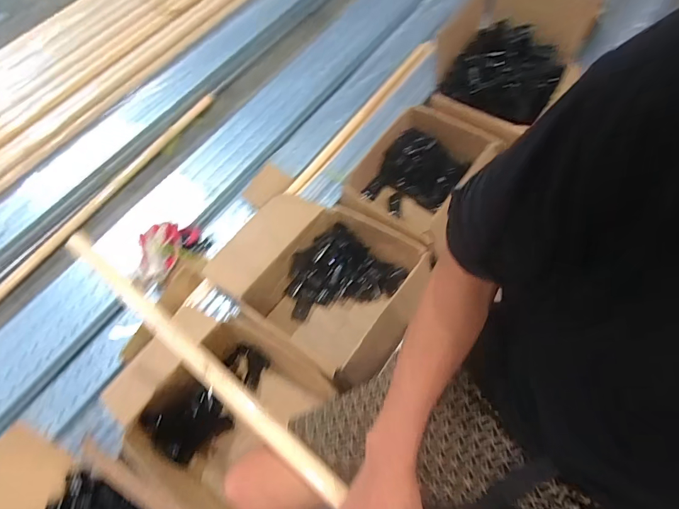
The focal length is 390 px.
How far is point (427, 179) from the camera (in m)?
0.921
